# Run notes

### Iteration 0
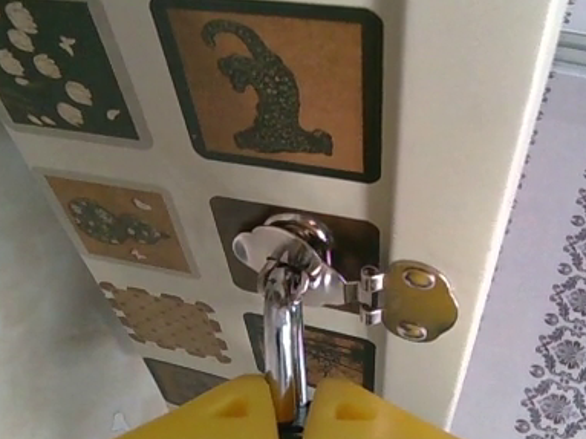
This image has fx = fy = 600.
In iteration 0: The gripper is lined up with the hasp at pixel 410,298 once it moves 2 cm to the right and 1 cm up.

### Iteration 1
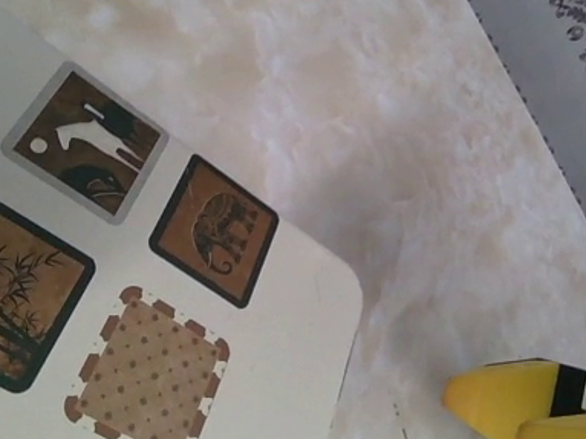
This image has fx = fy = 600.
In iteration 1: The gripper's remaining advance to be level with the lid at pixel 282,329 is 9 cm.
